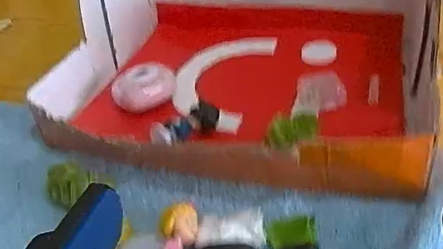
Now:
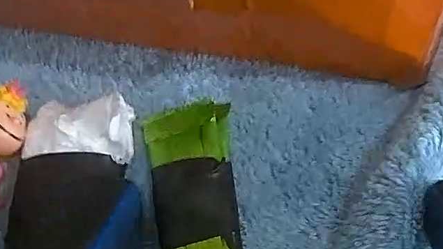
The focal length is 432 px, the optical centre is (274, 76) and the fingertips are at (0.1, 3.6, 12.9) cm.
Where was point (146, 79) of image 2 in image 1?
[261, 202]
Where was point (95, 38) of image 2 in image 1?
[222, 178]
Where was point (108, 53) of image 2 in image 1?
[232, 187]
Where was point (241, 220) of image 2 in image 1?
out of view
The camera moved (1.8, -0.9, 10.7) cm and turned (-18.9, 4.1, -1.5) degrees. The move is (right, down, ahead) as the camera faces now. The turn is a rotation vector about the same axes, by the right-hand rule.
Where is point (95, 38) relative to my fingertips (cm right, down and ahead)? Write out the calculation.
In image 1: (222, 178)
Lens distortion: too large to triangulate
Depth ≈ 15.0 cm
Right of the camera ≈ -6.6 cm
Down from the camera ≈ -1.4 cm
Offset = (right, down, depth) - fingertips = (-6.6, -1.4, 15.0) - (0.1, 3.6, 12.9) = (-6.7, -5.0, 2.1) cm
Would the fingertips close on that exact spot? no
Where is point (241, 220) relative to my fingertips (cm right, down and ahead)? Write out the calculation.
In image 1: out of view, so can't triangulate
Depth ≈ 11.4 cm
Right of the camera ≈ -0.9 cm
Down from the camera ≈ 4.0 cm
Offset = (right, down, depth) - fingertips = (-0.9, 4.0, 11.4) - (0.1, 3.6, 12.9) = (-1.0, 0.4, -1.5) cm
Would the fingertips close on that exact spot? yes
